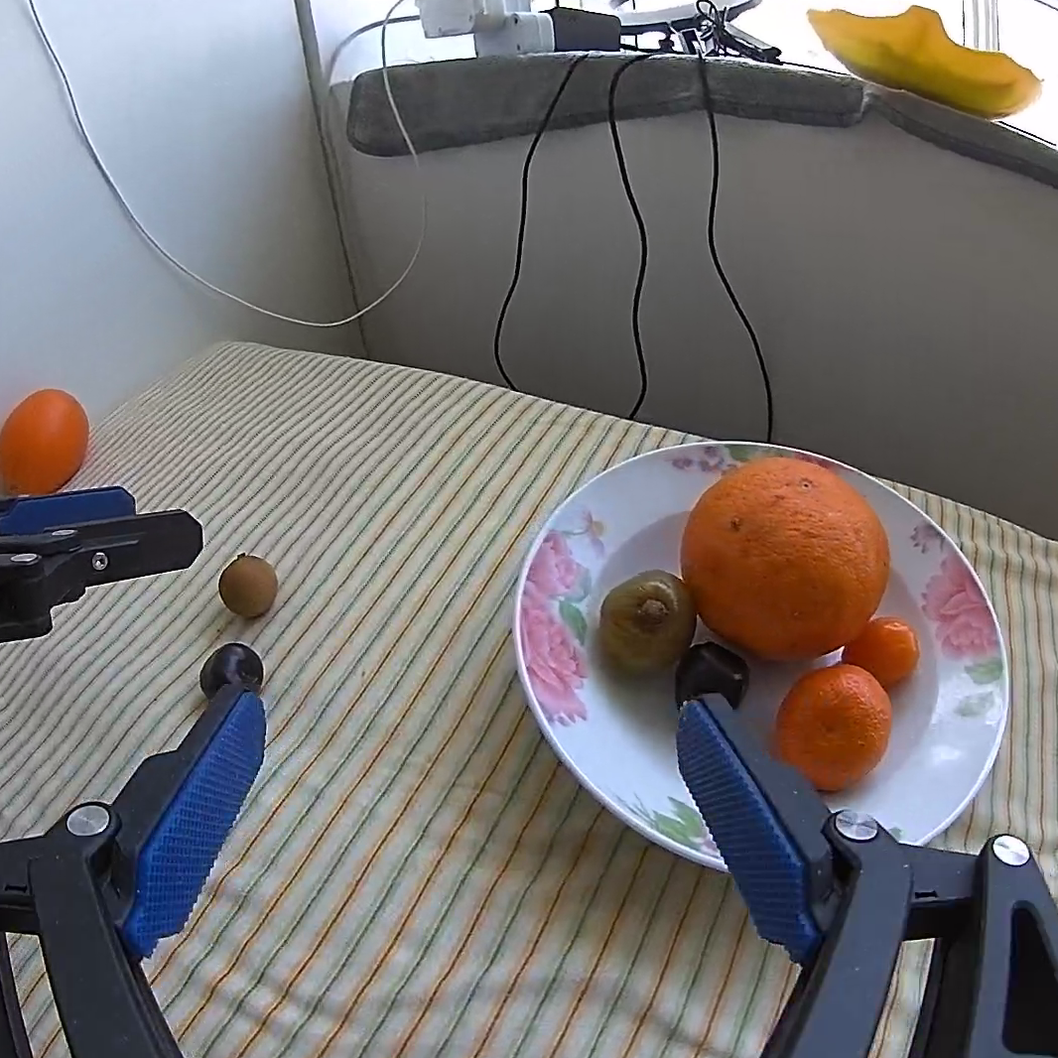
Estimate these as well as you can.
**i wonder if the greenish kiwi is wider than 2 in
Answer yes or no.**
no

**From where this photo was taken, how far away is the flowered plate?**
5.6 in

